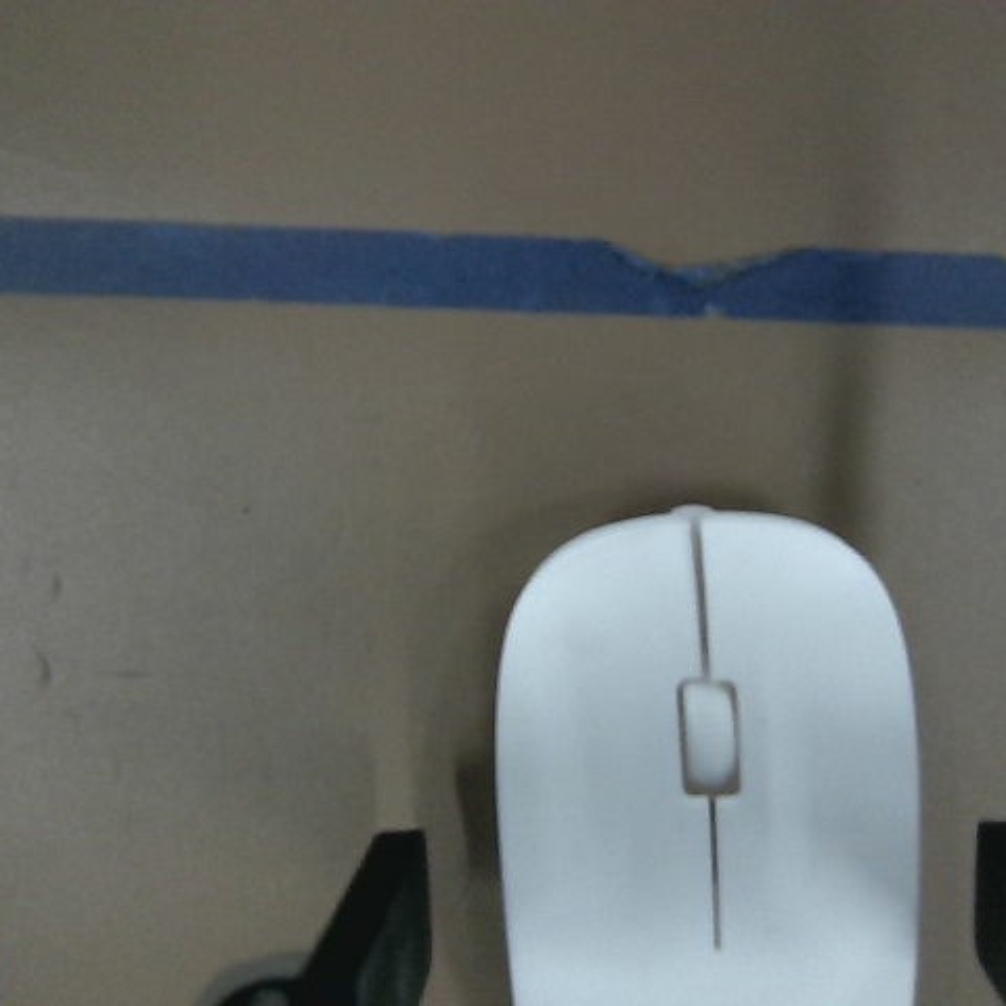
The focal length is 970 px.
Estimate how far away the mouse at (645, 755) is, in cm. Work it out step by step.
True size ≈ 5.6 cm
Endpoints: (497, 755), (916, 755)
Size in pixels = 916 - 497 = 419 px
Depth = focal length × true size / size in pixels = 970 × 5.6 / 419 = 13.0 cm
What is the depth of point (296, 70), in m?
0.126
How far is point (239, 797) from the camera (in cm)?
15.3
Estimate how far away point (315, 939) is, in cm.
16.0
